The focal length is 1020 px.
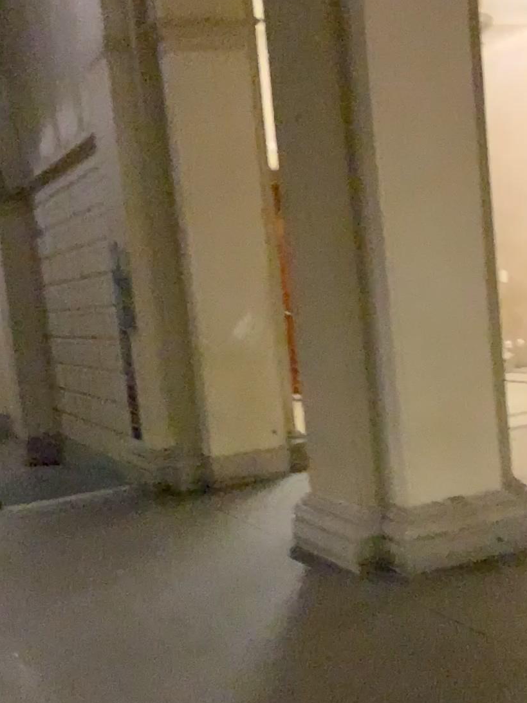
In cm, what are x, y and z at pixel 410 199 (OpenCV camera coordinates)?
(67, -69, 476)

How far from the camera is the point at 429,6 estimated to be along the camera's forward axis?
4.78 meters

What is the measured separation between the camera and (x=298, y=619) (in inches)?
166

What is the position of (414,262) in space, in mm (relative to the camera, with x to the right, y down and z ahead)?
(699, -409, 4772)

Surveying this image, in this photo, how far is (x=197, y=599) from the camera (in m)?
4.61

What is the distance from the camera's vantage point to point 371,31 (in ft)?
15.5

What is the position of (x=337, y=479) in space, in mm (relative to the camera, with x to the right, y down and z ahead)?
(360, 622, 4949)

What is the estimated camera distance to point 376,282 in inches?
186

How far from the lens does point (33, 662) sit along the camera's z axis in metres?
3.95

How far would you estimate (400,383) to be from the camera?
15.6 feet

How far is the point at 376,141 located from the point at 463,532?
184cm

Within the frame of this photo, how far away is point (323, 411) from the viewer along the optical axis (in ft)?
16.3

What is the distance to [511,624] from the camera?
12.8ft
